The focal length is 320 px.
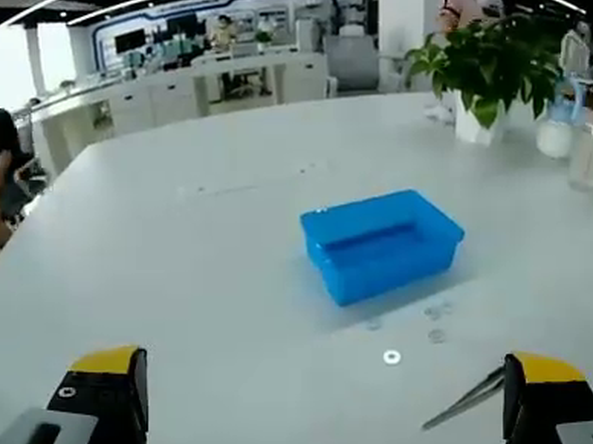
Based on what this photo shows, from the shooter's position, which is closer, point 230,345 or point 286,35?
point 230,345

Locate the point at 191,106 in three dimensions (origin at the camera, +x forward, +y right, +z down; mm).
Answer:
(2476, -891, -947)

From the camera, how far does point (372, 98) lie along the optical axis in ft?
3.631

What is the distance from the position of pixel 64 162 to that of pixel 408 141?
3.129 meters

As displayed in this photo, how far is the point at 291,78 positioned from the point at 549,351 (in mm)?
2824

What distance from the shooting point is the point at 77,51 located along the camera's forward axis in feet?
13.517

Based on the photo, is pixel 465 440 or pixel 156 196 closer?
pixel 465 440

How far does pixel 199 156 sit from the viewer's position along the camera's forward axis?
0.747m

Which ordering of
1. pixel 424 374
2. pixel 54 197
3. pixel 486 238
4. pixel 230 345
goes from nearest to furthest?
pixel 424 374
pixel 230 345
pixel 486 238
pixel 54 197

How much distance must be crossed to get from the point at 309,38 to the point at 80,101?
2354 millimetres

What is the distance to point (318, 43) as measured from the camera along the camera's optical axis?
298.0 centimetres

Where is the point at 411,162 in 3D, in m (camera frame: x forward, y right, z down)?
(0.624, 0.236, -0.121)

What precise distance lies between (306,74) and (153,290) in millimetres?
2590

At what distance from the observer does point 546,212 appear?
430mm

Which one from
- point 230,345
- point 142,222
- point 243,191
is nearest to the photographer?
point 230,345

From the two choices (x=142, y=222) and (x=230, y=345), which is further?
(x=142, y=222)

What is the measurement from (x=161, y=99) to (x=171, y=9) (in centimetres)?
355.8

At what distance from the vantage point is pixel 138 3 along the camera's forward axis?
13.970 feet

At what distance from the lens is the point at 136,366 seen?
90mm

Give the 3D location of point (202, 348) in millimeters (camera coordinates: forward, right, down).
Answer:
(308, -99, 131)

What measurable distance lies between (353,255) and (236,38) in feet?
17.212

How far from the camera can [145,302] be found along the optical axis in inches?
14.33

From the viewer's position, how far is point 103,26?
14.207 ft
